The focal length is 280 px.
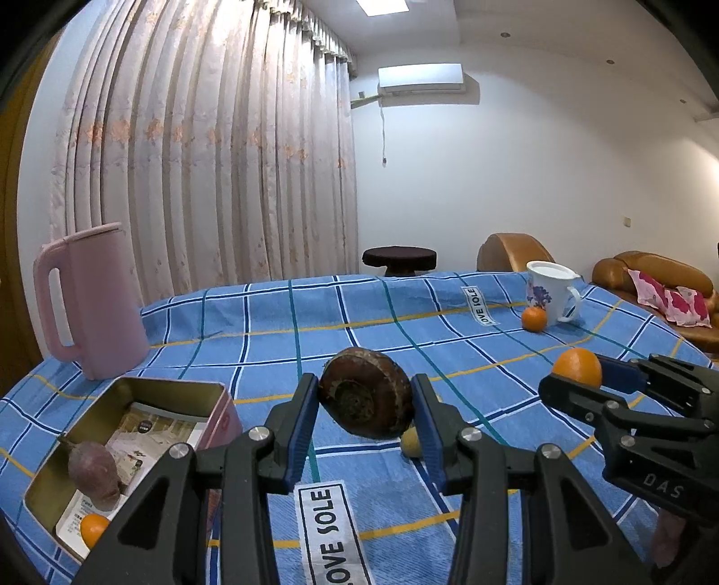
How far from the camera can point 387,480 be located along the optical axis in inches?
6.82

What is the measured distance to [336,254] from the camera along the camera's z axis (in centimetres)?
235.8

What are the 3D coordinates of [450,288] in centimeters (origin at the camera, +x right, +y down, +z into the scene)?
(15.5, -3.9, 47.0)

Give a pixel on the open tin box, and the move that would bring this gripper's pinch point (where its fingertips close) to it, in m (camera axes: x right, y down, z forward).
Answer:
[179,390], offset (-0.173, 0.042, 0.084)

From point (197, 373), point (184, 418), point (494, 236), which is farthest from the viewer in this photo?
point (494, 236)

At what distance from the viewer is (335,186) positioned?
2.19m

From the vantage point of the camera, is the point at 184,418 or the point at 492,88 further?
the point at 492,88

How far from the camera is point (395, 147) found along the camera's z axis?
2.34 m

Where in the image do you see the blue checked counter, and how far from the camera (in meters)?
[404,333], 0.404 meters

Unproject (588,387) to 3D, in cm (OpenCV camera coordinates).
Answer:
(11.3, 3.8, 10.0)

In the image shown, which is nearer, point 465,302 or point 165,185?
point 465,302

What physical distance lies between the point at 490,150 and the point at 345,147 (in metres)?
1.35

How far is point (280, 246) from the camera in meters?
1.62

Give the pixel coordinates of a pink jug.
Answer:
(90, 302)

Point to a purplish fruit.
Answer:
(94,473)

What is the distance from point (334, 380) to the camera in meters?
0.11

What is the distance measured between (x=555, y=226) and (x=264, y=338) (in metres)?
2.75

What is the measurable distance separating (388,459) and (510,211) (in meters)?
2.65

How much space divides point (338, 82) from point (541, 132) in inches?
77.21

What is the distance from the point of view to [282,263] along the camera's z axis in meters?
1.67

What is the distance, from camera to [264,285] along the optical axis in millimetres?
454
